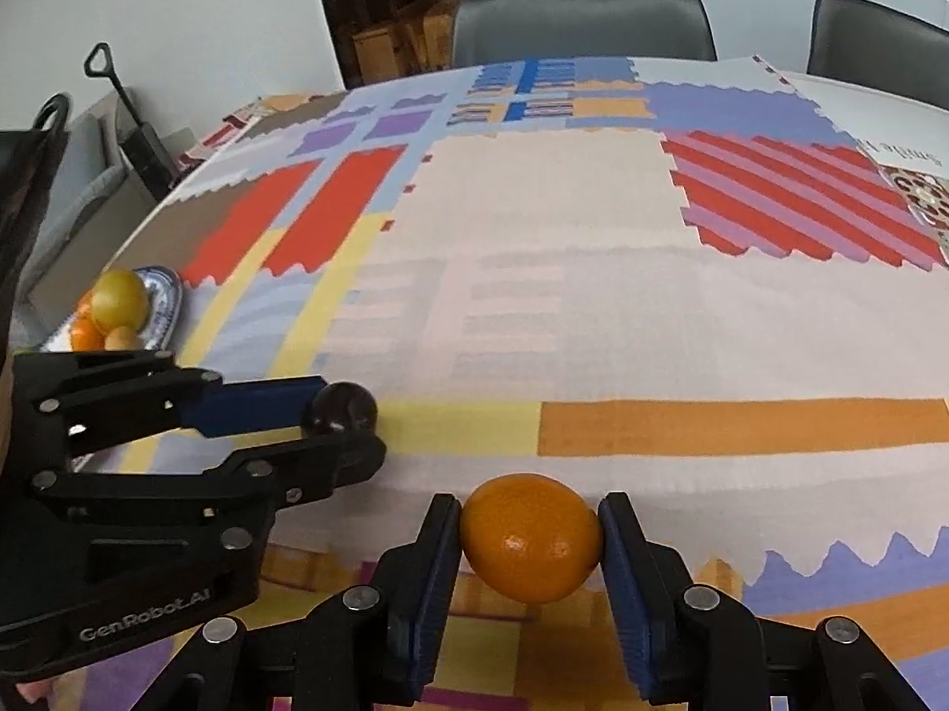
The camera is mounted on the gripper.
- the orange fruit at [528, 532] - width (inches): 1.3
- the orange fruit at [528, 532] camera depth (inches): 4.1
